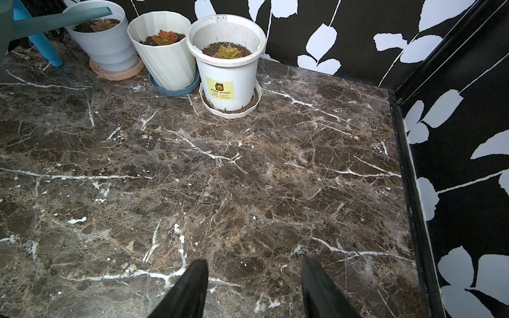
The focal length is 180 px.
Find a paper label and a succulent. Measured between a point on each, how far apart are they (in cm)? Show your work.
Paper label: pixel (220, 88), depth ≈ 40.7 cm
Succulent: pixel (228, 52), depth ≈ 39.6 cm
Offset across the image ≈ 7.5 cm
Depth offset = 40.7 - 39.6 = 1.1 cm
Total distance = √(offset across the image² + depth offset²) = √(7.5² + 1.1²) = 7.6 cm
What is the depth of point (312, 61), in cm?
58.7
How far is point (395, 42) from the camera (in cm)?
49.5
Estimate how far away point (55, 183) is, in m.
0.353
